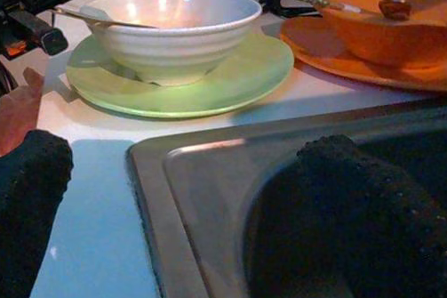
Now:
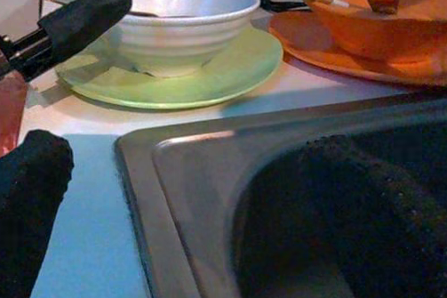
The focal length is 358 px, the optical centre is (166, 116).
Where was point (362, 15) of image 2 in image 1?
[373, 21]
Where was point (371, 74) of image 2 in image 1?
[384, 80]
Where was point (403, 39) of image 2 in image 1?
[417, 44]
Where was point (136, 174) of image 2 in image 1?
[147, 183]
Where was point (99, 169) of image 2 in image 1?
[111, 177]
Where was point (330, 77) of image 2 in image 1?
[342, 84]
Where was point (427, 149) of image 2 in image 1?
[442, 157]
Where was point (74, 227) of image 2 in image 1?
[86, 235]
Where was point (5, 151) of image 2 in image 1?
hidden
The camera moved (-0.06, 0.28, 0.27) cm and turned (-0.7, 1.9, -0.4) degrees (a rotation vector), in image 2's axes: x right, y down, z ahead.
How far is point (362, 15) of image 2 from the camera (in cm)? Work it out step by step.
In image 1: (373, 21)
Lens distortion: small
With the camera's turn undone = (373, 21) rotated by (0.7, -1.9, 0.4) degrees = (359, 19)
Disparity in y = 19 - 15 = 4 px, too small to triangulate
Depth ≈ 30.6 cm
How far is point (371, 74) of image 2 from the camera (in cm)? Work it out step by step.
In image 1: (384, 80)
Lens distortion: small
With the camera's turn undone = (384, 80) rotated by (0.7, -1.9, 0.4) degrees = (369, 78)
Disparity in y = 78 - 74 = 4 px, too small to triangulate
Depth ≈ 31.2 cm
